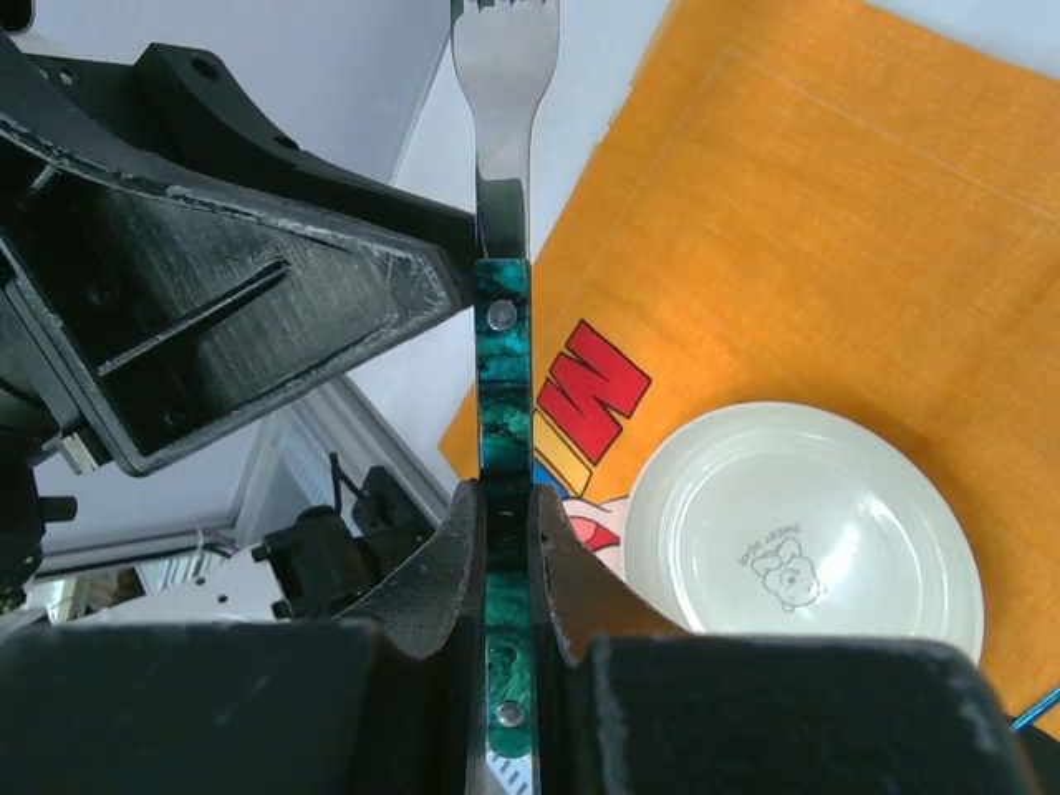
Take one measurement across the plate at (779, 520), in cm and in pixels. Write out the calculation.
Real span ≈ 18.4 cm
Edges: (629, 506), (967, 540)
Span in the image = √((967 − 629)² + (540 − 506)²) = 340 px
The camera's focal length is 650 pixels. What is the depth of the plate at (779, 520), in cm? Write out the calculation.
Depth = focal length × real span / span in the image = 650 × 18.4 / 340 = 35.2 cm
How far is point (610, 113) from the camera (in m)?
0.450
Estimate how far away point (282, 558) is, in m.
0.478
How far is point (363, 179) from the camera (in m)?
0.163
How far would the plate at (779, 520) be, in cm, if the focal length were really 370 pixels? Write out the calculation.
Depth = focal length × real span / span in the image = 370 × 18.4 / 340 = 20.0 cm
